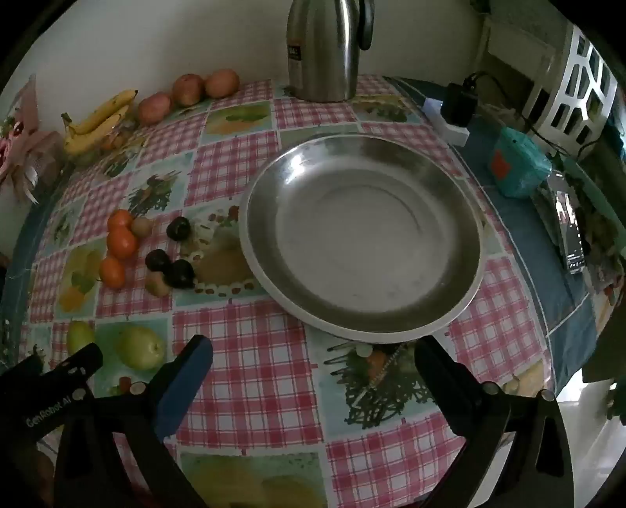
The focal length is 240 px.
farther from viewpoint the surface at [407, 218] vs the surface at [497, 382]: The surface at [407, 218]
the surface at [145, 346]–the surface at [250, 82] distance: 55 cm
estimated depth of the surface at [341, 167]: 27 cm
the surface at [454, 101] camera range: 25 cm
